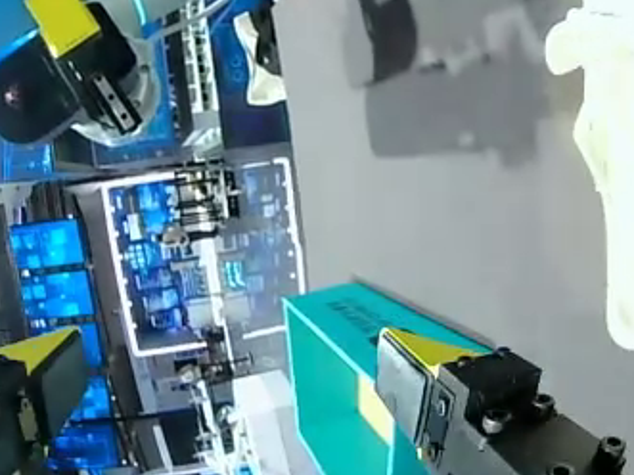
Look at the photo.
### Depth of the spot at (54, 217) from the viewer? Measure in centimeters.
Maybe 540.6 centimeters.

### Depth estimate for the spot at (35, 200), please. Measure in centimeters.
Approximately 525.9 centimeters.

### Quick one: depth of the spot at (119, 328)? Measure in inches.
I'd estimate 231.3 inches.

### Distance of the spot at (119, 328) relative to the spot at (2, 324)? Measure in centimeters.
Straight line: 202.9 centimeters.

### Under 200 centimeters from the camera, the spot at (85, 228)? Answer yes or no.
no

